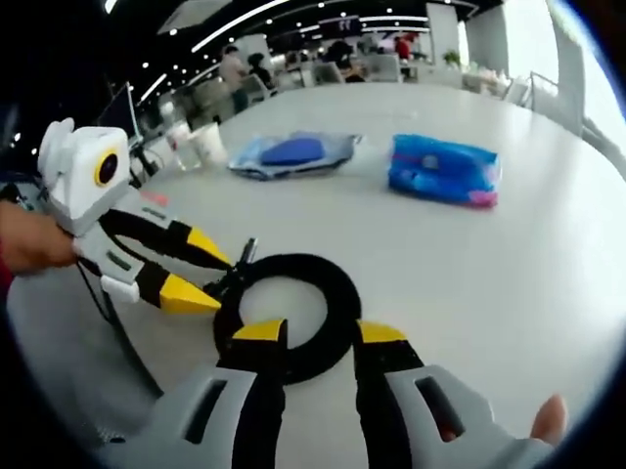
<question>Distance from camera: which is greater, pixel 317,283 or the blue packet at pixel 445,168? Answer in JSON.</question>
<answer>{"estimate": "blue packet at pixel 445,168"}</answer>
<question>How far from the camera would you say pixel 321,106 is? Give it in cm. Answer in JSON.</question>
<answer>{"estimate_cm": 55}</answer>
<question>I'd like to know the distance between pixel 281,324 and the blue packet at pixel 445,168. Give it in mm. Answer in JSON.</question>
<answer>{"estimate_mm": 222}</answer>
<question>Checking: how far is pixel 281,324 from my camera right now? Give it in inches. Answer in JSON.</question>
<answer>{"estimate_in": 4}</answer>
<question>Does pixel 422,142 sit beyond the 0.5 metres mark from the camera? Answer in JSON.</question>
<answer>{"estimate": false}</answer>
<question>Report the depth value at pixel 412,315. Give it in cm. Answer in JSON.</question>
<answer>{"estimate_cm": 12}</answer>
